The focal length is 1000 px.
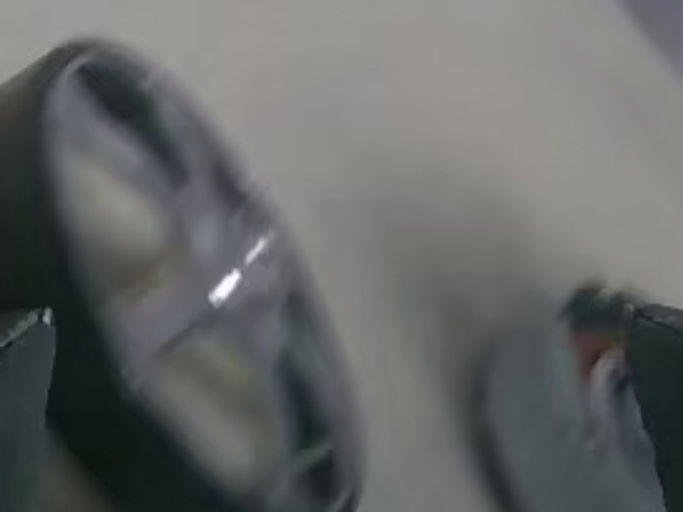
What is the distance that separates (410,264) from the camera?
0.816 feet

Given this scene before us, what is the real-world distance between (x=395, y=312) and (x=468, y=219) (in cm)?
6.6

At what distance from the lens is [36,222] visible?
0.116m

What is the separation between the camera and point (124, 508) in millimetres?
117

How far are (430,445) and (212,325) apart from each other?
0.066 meters

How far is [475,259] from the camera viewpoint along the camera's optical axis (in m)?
0.273

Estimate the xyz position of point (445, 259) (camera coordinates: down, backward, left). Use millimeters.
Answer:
(1, -262, -26)

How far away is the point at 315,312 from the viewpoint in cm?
18.4

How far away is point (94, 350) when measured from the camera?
110 mm

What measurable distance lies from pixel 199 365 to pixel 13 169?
5.0cm

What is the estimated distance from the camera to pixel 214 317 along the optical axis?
0.541 feet

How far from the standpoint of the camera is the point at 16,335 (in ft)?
0.287

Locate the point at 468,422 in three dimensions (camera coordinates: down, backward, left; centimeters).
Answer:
(3.7, -22.4, -2.7)

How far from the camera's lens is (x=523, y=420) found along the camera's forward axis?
8.59 inches

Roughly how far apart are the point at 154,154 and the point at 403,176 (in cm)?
11.3

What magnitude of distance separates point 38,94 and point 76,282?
0.100 feet

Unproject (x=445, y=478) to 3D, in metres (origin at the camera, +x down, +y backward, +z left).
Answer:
(0.045, -0.205, -0.021)
